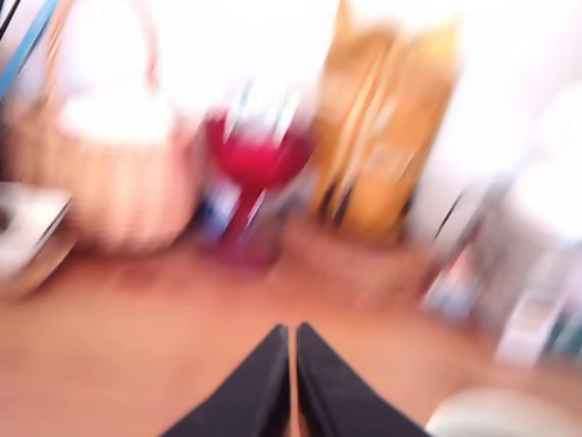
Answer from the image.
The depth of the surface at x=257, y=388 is four inches.
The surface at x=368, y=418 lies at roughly four inches from the camera.
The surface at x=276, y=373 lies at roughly four inches from the camera.
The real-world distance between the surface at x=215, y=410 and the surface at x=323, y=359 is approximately one inch.
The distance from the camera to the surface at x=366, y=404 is four inches.
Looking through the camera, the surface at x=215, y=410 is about four inches away.
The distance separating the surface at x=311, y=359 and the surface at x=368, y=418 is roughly one inch.
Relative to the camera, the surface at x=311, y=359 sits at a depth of four inches.
